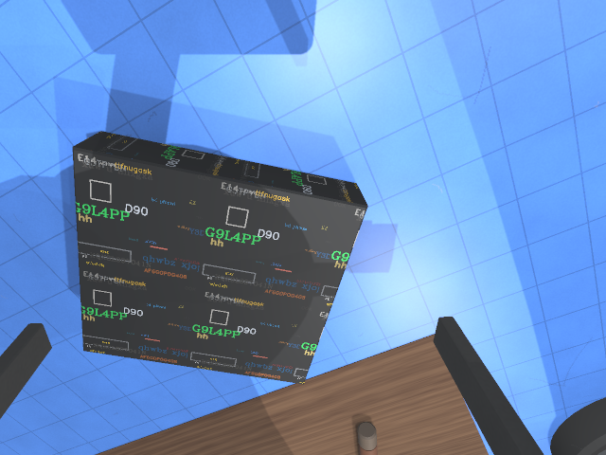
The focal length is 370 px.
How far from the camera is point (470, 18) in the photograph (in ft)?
0.450

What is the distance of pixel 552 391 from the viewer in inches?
9.36

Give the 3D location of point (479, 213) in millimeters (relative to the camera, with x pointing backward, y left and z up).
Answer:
(-176, -81, 6)

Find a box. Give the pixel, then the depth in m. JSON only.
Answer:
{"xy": [207, 256], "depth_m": 0.148}

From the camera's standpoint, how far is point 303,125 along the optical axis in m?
0.151

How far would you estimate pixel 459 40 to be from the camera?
14.0 cm

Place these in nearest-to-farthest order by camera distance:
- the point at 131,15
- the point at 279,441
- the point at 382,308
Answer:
1. the point at 131,15
2. the point at 382,308
3. the point at 279,441

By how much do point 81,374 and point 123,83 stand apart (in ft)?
0.575

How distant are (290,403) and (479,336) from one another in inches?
4.70

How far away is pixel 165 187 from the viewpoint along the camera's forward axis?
0.133 metres

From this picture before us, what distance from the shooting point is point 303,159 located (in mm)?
158

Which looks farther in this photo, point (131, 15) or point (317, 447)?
point (317, 447)

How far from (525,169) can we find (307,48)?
10.7 cm

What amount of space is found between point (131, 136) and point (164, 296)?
2.75 inches

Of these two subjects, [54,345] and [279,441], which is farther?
[279,441]

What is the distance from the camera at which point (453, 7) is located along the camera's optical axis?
5.32 inches

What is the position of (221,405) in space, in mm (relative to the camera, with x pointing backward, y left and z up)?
(-231, 53, -114)

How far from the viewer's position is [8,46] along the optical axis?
13.0 centimetres
